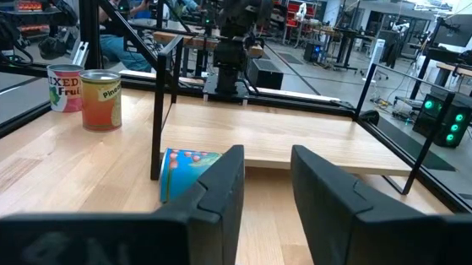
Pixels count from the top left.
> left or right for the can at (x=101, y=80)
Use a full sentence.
The lateral correction needed for the can at (x=101, y=80) is to the left.
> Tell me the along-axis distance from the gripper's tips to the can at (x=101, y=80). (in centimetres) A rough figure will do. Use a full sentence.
The approach-axis offset between the TCP and the can at (x=101, y=80) is 35 centimeters.
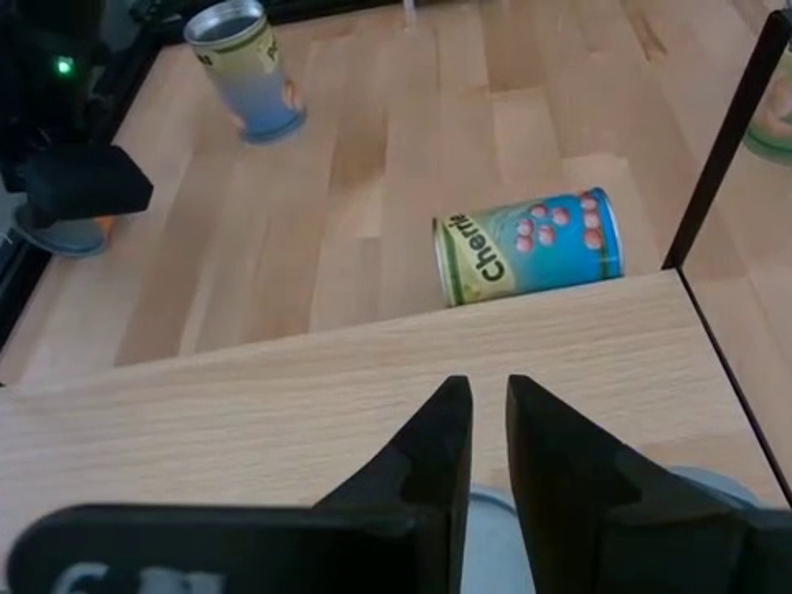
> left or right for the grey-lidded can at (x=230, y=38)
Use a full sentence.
The lateral correction needed for the grey-lidded can at (x=230, y=38) is to the left.
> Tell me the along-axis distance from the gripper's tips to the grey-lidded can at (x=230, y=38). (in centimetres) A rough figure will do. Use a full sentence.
The approach-axis offset between the TCP and the grey-lidded can at (x=230, y=38) is 36 centimeters.
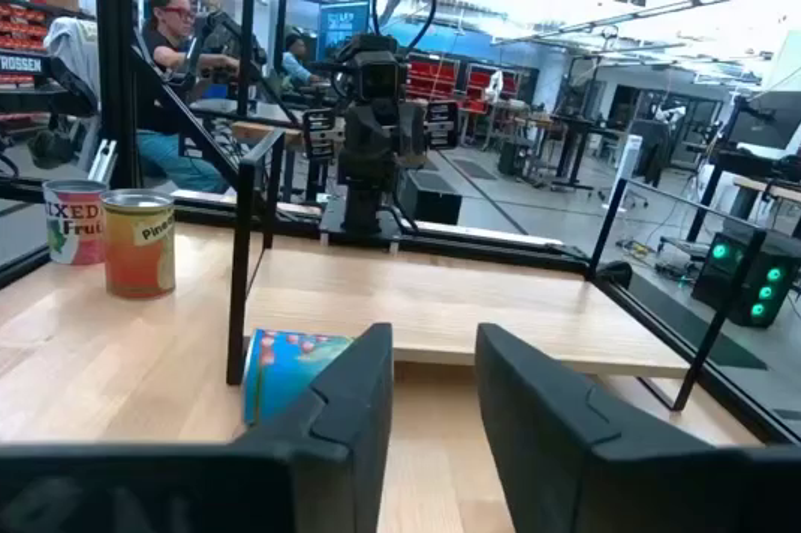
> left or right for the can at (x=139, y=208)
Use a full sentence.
The lateral correction needed for the can at (x=139, y=208) is to the left.
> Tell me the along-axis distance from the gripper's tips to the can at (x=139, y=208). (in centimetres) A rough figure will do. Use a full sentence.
The approach-axis offset between the TCP and the can at (x=139, y=208) is 35 centimeters.
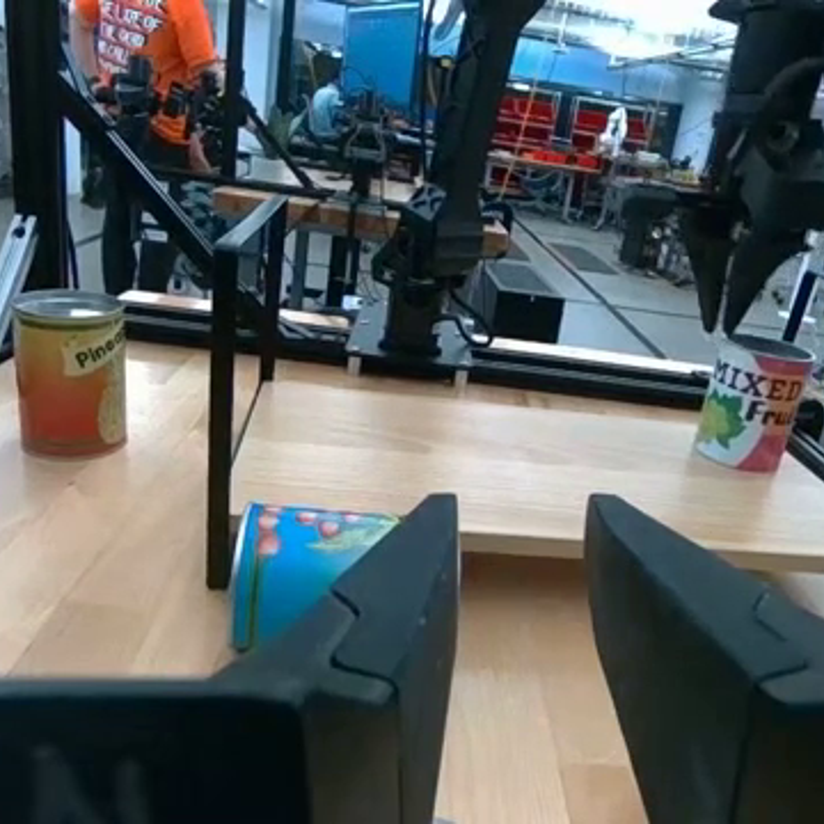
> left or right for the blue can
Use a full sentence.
The lateral correction needed for the blue can is to the left.
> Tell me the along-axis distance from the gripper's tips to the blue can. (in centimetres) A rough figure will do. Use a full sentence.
The approach-axis offset between the TCP and the blue can is 19 centimeters.
